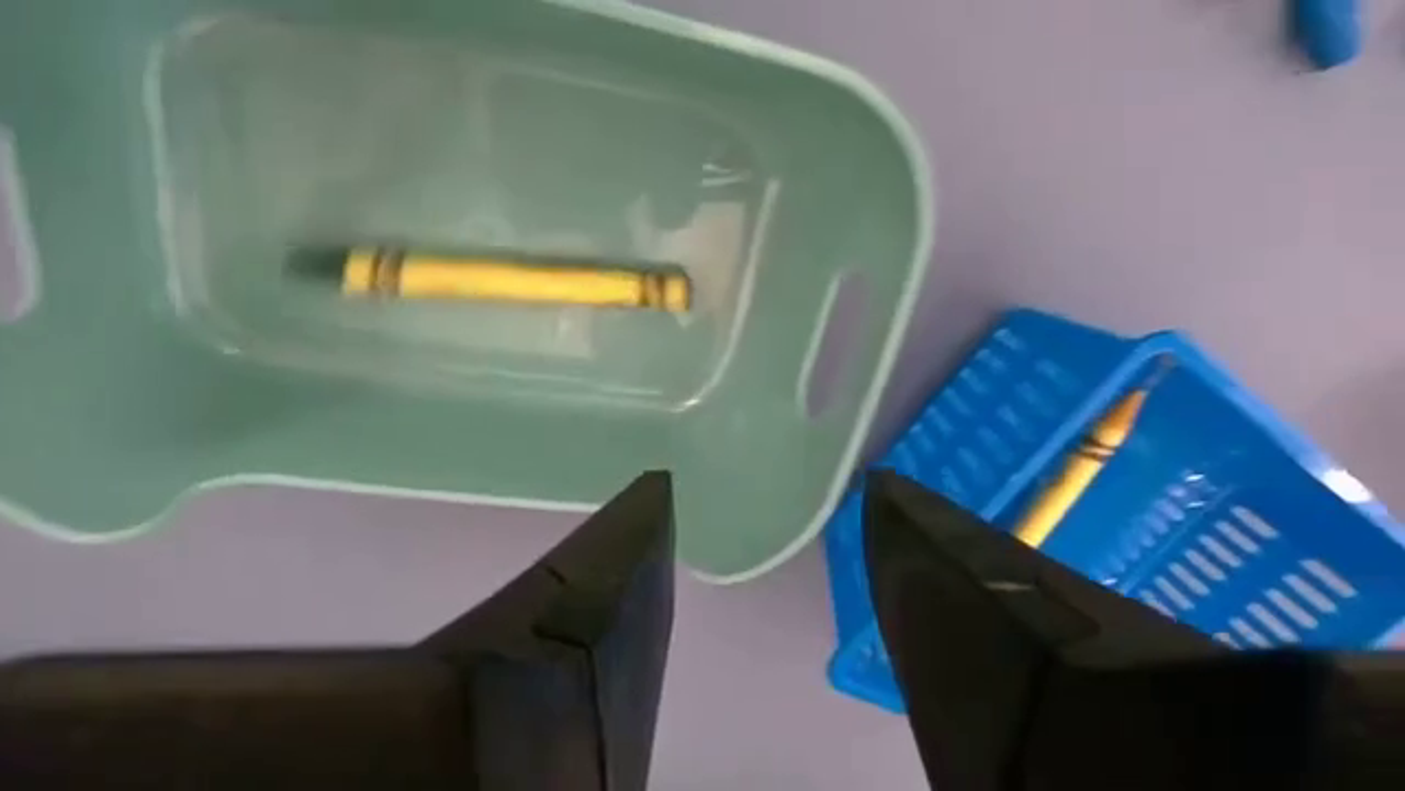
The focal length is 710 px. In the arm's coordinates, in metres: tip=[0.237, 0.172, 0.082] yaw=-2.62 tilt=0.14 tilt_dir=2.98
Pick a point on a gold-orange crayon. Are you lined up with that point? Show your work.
Gold-orange crayon: pixel (1089, 460)
Going straight down, the gripper lands at: (709, 322)
Offset right in the image ≈ 0.114 m
Offset up in the image ≈ -0.046 m
Image right, in the arm's axes = (cos(yaw), sin(yaw)) = (cos(-2.62), sin(-2.62)) = (-0.867, -0.498)
Image up, in the arm's axes = (-sin(yaw), cos(yaw)) = (0.498, -0.867)
Move = offset right × image right + offset up × image up = 0.114 × (-0.867, -0.498) + (-0.046) × (0.498, -0.867) = (-0.122, -0.017) m
New position = tip + move = (0.237, 0.172) + (-0.122, -0.017) = (0.115, 0.155) m
Length of the move = √((-0.122)² + (-0.017)²) = 0.123 m
Lined up (within 0.02 m)? 0.123 ≥ 0.02, so no
